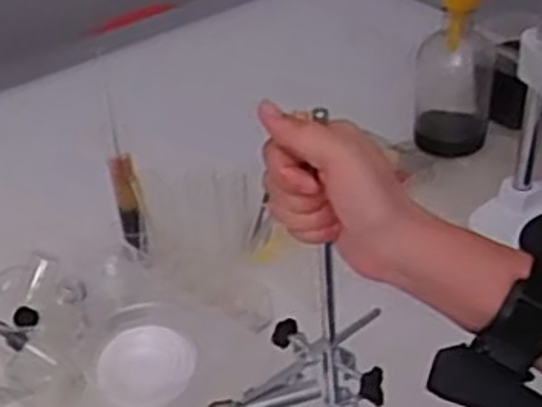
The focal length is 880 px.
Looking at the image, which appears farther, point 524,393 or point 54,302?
point 54,302

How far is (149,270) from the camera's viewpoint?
102.8cm

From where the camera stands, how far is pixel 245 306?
3.276ft

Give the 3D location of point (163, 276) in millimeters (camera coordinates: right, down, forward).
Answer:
(-127, 86, 1037)

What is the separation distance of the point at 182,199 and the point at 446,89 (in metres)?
0.47

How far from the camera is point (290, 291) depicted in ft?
3.20

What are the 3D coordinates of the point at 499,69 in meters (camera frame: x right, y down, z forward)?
(0.327, -0.191, 1.274)

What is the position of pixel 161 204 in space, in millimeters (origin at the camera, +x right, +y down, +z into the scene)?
(-128, 1, 1036)

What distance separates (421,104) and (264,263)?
452mm

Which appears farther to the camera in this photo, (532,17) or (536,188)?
(532,17)

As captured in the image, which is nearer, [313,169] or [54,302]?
[313,169]

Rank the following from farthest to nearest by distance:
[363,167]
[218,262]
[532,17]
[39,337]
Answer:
1. [532,17]
2. [218,262]
3. [39,337]
4. [363,167]

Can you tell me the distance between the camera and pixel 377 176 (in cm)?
51.3

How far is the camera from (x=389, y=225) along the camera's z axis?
0.52m

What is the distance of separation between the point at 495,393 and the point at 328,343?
16.4cm

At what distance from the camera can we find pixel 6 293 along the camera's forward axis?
888 millimetres

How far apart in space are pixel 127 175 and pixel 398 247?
22.45 inches

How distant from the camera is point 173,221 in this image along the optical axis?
3.457 ft

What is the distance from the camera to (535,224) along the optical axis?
1.07m

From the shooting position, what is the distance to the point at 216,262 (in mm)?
1035

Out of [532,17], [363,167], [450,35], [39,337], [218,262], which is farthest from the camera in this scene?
[532,17]

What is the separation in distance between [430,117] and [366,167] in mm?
792

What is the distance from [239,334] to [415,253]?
1.086ft
